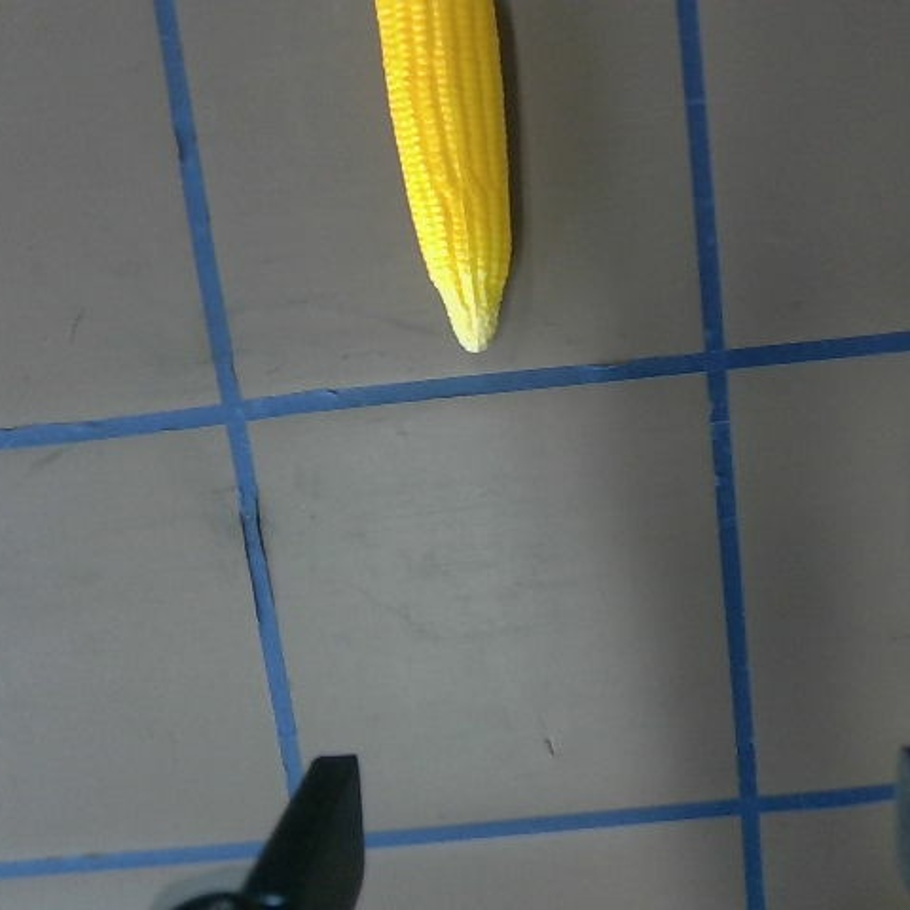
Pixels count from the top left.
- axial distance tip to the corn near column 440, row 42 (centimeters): 22.9
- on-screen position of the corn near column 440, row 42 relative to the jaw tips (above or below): above
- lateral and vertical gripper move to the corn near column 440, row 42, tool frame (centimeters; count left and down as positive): [6.0, -20.9]
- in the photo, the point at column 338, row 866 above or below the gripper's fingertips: below
